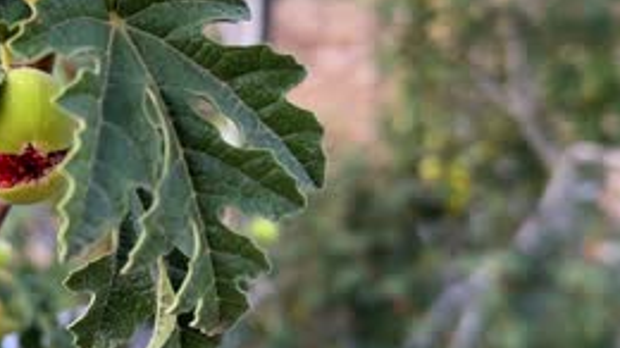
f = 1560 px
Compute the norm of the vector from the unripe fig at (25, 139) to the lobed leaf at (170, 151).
~3.4 centimeters.

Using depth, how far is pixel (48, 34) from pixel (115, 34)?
~1.8 centimeters.

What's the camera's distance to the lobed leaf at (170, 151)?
~34.9 centimeters.

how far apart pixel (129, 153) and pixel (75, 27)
~3.4 centimeters.

